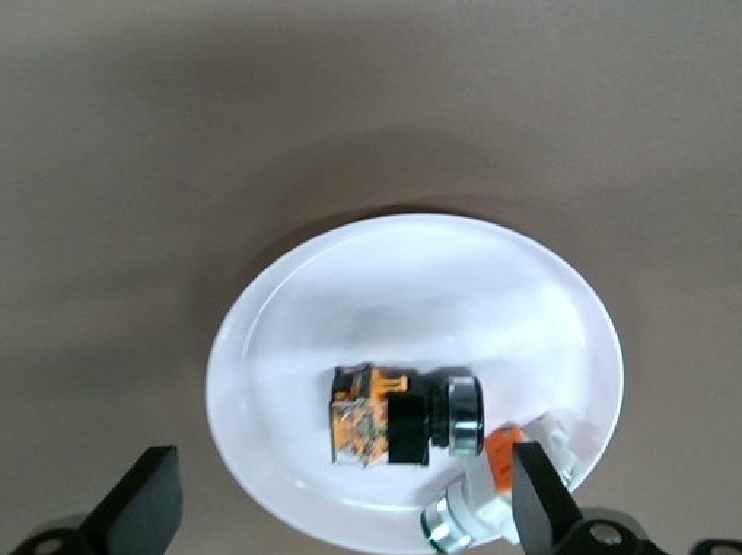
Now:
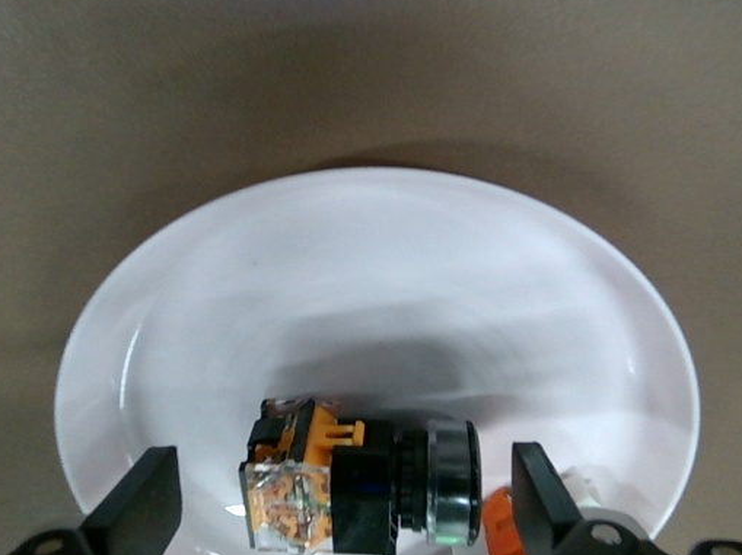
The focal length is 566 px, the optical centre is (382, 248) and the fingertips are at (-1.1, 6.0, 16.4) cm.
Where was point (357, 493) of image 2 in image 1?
[404, 420]
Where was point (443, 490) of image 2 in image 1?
[460, 418]
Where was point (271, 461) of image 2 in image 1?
[349, 400]
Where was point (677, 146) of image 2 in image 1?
[600, 193]
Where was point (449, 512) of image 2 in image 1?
[464, 432]
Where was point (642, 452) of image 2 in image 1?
[592, 397]
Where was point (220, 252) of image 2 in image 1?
[313, 268]
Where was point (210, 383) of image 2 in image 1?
[302, 354]
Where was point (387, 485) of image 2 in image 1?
[423, 417]
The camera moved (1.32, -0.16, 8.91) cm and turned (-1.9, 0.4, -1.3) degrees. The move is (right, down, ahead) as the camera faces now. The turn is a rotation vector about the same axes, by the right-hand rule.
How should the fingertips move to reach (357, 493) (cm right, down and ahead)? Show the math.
Same point in image 1: (404, 420)
Lens distortion: small
Corrected for the turn = (404, 420) rotated by (1.9, -0.4, 1.3) degrees = (396, 400)
Shift in y = 400 - 493 = -93 px
Pixels from centre = 400 - 248 = 152 px
Depth = (focal length * move down - pixels from centre * move ahead) / shift = (566 * (-0.16) - 152 * 8.91) / (-93) = (-90.56 - 1354.32) / (-93) = -1444.88 / (-93) = 15.5 cm
Right of the camera = (x - centre x) * depth / focal length = (357 - 382) * 15.5 / 566 = -0.7 cm
Down from the camera = (y - centre y) * depth / focal length = (493 - 248) * 15.5 / 566 = 6.7 cm
Offset = (right, down, depth) - fingertips = (-0.7, 6.7, 15.5) - (-1.1, 6.0, 16.4) = (0.4, 0.7, -0.9) cm
If I closed now, would that point be between the fingertips? yes
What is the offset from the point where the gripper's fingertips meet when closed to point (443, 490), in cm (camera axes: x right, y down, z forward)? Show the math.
Same point in image 1: (460, 418)
Lens distortion: small
Corrected for the turn = (460, 418) rotated by (1.9, -0.4, 1.3) degrees = (452, 399)
Shift in y = 399 - 490 = -91 px
Pixels from centre = 399 - 248 = 151 px
Depth = (focal length * move down - pixels from centre * move ahead) / shift = (566 * (-0.16) - 151 * 8.91) / (-91) = (-90.56 - 1345.41) / (-91) = -1435.97 / (-91) = 15.8 cm
Right of the camera = (x - centre x) * depth / focal length = (443 - 382) * 15.8 / 566 = 1.7 cm
Down from the camera = (y - centre y) * depth / focal length = (490 - 248) * 15.8 / 566 = 6.8 cm
Offset = (right, down, depth) - fingertips = (1.7, 6.8, 15.8) - (-1.1, 6.0, 16.4) = (2.8, 0.8, -0.6) cm
If I closed now, would that point be between the fingertips? maybe
